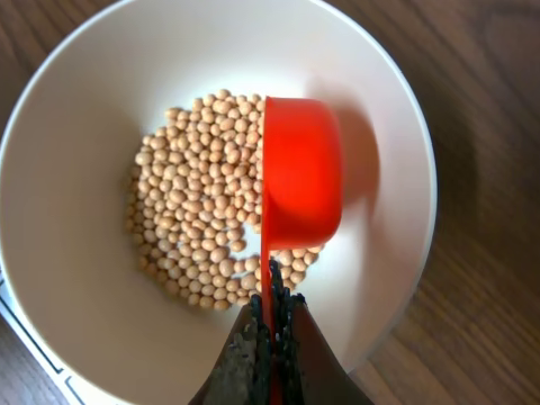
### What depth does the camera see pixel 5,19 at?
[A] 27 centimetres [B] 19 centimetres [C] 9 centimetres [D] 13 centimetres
A

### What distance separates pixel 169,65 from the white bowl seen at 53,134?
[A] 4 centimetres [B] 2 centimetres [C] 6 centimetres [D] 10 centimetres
C

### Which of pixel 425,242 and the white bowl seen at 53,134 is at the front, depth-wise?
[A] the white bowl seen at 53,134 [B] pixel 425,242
B

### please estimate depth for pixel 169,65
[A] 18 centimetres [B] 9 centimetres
A

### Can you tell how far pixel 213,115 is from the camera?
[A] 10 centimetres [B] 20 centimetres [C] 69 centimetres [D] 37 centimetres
B

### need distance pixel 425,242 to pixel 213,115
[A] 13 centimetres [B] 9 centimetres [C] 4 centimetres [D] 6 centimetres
A

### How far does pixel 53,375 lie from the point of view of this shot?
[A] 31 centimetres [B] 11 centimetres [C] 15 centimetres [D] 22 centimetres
D

